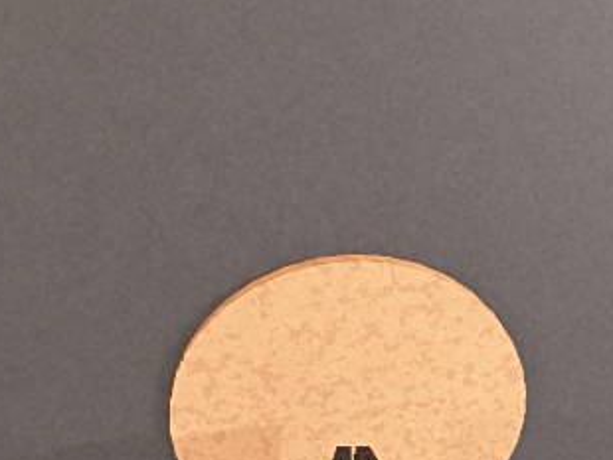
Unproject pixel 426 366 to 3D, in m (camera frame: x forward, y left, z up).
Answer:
(0.167, -0.030, -0.035)

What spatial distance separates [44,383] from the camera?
0.552ft

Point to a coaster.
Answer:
(345, 383)

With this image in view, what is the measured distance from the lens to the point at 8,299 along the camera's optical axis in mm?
160

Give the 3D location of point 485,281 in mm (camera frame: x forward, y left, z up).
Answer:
(163, -44, -13)

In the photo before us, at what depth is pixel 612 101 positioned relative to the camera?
0.149 m

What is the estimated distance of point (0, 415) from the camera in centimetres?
17.1

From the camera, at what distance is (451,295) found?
16.0 centimetres

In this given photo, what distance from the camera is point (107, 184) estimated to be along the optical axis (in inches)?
5.94

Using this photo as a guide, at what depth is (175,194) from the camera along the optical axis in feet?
0.500

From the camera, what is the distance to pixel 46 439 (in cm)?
17.4
